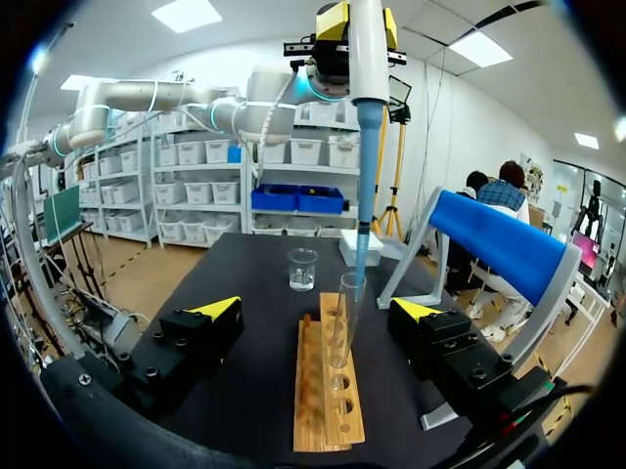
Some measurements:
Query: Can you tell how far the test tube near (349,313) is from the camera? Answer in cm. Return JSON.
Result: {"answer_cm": 16.2}
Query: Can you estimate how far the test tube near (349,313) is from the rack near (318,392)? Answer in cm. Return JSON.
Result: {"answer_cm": 16.1}
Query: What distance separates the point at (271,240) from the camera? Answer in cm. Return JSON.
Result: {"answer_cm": 70.9}
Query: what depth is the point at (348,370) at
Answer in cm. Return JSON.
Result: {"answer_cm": 18.8}
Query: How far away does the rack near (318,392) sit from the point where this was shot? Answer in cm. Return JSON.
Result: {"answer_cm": 21.5}
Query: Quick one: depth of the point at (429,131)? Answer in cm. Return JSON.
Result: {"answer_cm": 216.0}
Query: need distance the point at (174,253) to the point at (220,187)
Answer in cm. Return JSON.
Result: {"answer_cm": 96.2}
